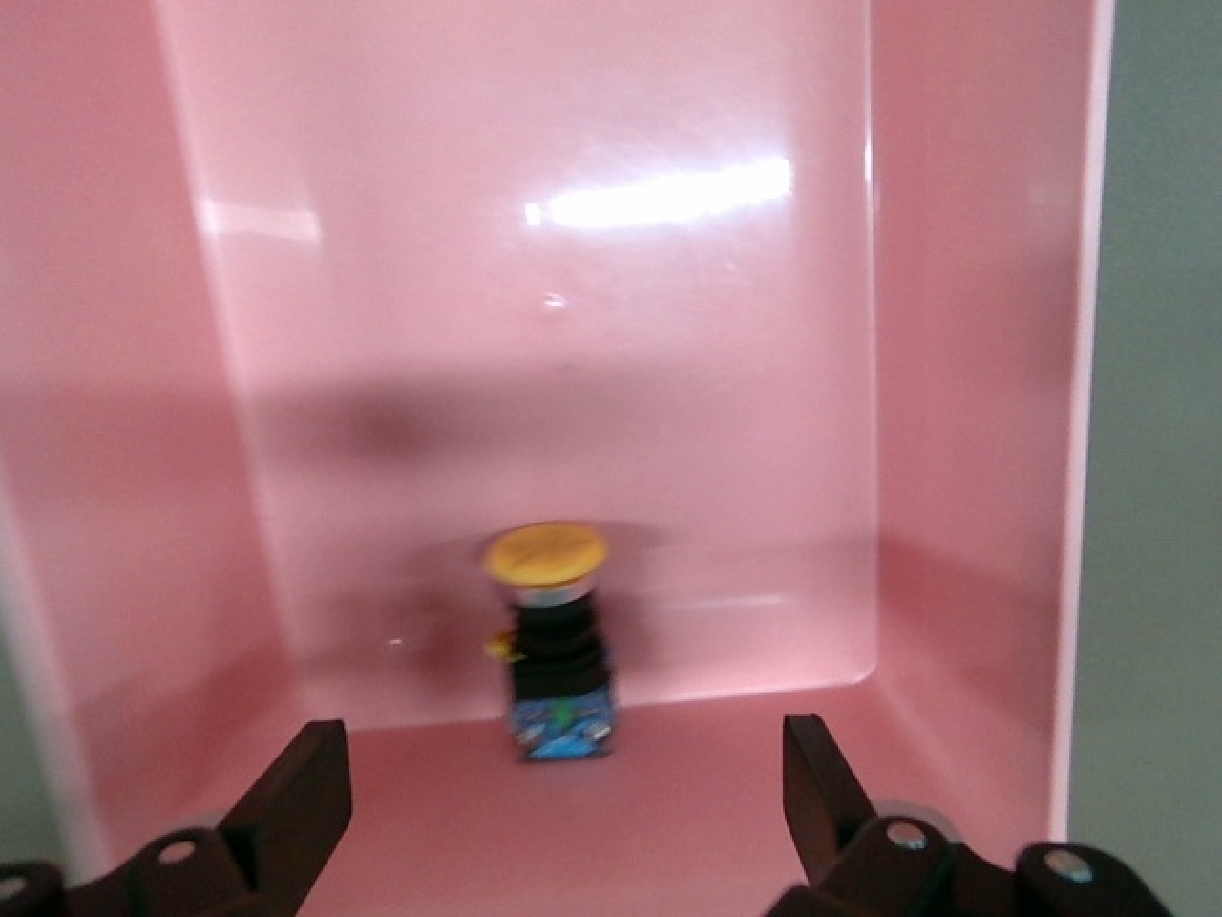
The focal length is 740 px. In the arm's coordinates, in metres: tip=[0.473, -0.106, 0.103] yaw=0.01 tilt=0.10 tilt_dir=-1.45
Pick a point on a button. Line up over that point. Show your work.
Button: at (556, 665)
Going straight down, the gripper lands at: (576, 598)
Gap right in the image ≈ -0.007 m
Gap up in the image ≈ -0.024 m
Image right, in the arm's axes = (cos(yaw), sin(yaw)) = (cos(0.01), sin(0.01)) = (1.000, 0.010)
Image up, in the arm's axes = (-sin(yaw), cos(yaw)) = (-0.010, 1.000)
Move = gap right × image right + gap up × image up = -0.007 × (1.000, 0.010) + (-0.024) × (-0.010, 1.000) = (-0.007, -0.024) m
Goal = tip + move = (0.473, -0.106) + (-0.007, -0.024) = (0.466, -0.130) m
Distance to move = √((-0.007)² + (-0.024)²) = 0.025 m
Already lined up (within 0.02 m)? 0.025 ≥ 0.02, so no
